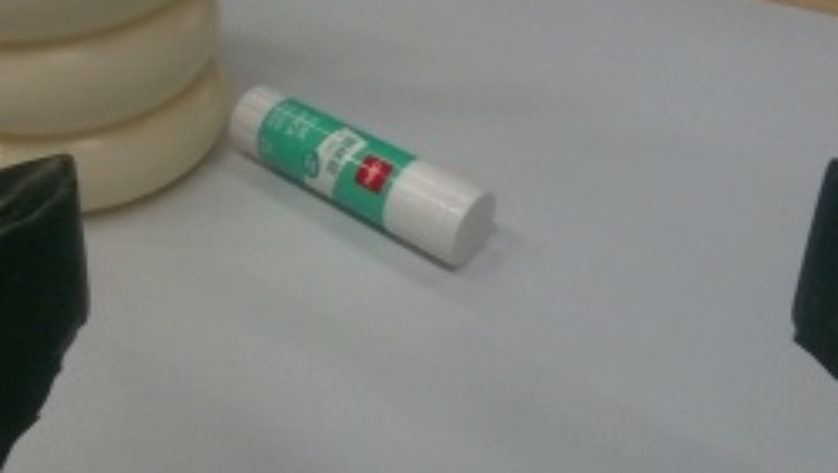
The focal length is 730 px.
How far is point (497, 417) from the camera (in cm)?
18.5
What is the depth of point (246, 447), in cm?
17.8
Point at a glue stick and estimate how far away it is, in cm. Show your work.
Location: (420, 202)
Opposite edges: (345, 205), (377, 141)
Size in pixels = √((377 - 345)² + (205 - 141)²) = 72 px
Real size ≈ 2.3 cm
Distance = focal length × real size / size in pixels = 730 × 2.3 / 72 = 23.3 cm
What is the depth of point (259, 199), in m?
0.251
